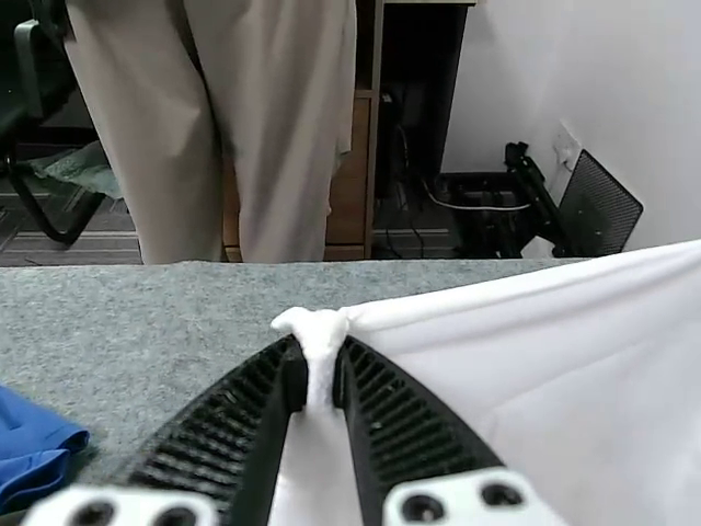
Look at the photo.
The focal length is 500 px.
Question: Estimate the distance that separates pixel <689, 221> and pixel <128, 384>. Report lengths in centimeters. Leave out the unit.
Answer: 97.3

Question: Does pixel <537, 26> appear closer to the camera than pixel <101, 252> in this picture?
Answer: Yes.

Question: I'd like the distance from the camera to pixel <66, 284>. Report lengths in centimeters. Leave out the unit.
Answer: 42.8

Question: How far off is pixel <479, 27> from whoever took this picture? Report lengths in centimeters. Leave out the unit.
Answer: 135.6

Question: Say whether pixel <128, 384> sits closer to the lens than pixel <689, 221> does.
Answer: Yes.

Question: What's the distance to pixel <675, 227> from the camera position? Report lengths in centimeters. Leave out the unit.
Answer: 93.8

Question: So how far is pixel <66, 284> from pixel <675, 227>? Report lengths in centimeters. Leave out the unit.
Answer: 100.7

